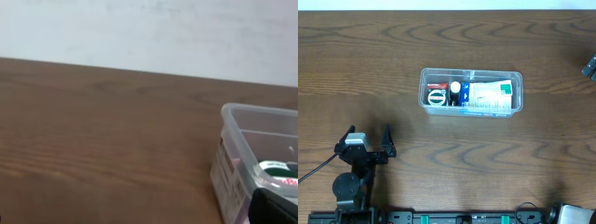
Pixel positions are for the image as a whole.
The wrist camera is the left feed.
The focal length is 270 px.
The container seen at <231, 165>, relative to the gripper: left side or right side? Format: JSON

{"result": "right"}

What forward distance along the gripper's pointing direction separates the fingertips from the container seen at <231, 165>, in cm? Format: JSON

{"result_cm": 14.7}

